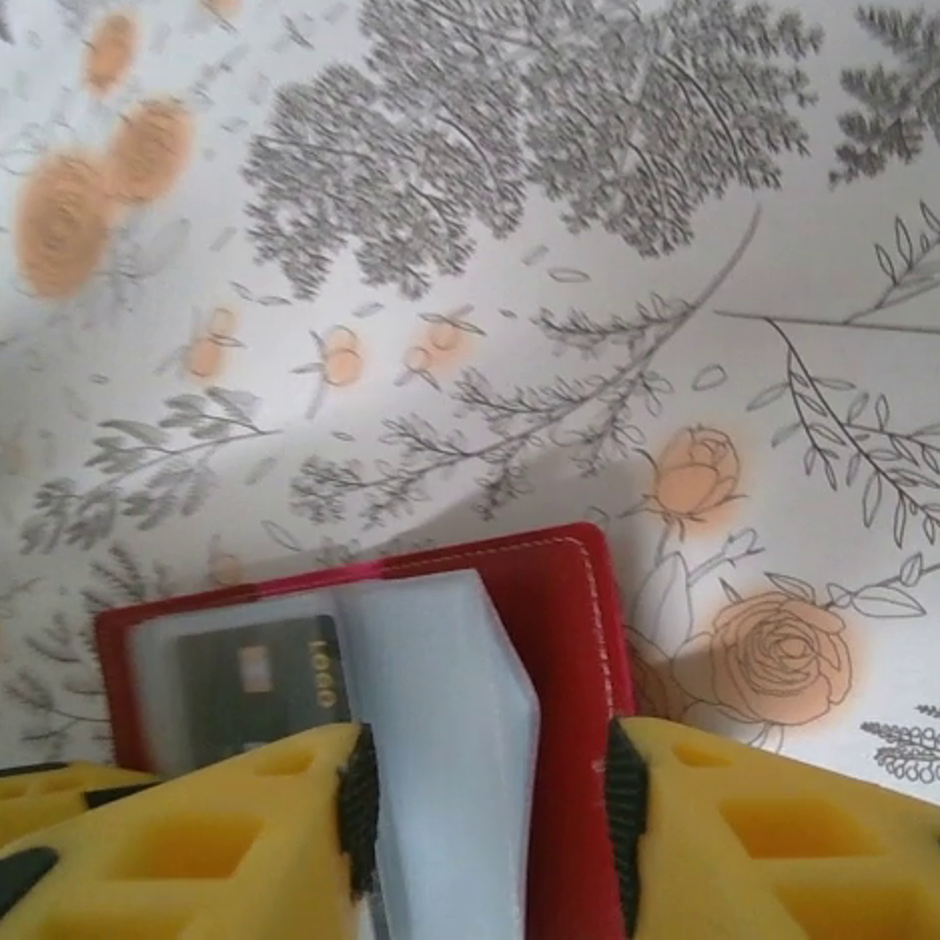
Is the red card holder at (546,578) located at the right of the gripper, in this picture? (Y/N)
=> Y
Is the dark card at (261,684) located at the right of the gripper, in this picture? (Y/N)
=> N
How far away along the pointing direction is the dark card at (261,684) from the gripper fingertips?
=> 7.7 cm
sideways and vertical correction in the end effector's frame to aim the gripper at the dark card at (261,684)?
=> 5.4 cm to the left, 5.6 cm down
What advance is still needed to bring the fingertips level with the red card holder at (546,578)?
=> 6.6 cm
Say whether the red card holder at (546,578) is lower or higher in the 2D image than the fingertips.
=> higher
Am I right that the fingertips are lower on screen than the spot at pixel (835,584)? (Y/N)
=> Y
